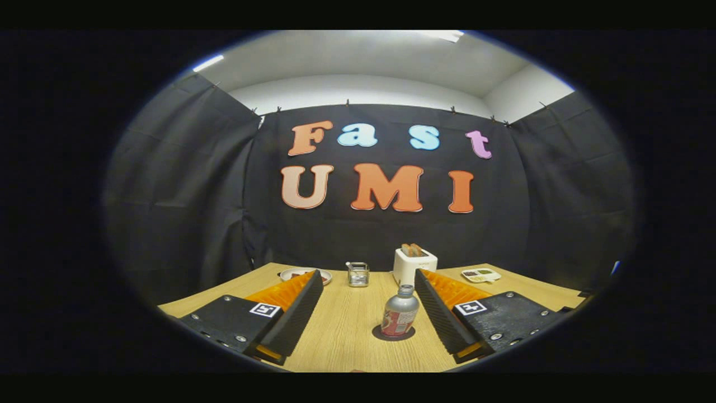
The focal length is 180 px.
Is the wooden table at <347, 336> out past 0.2 m from the camera? True or false?
True

Is the dark round coaster at <407, 335> out past 0.26 m from the camera? True or false?
True

Is pixel <212, 191> out past 0.5 m from the camera? True or false?
True

Is the white toaster at <414, 263> out past 0.36 m from the camera? True or false?
True

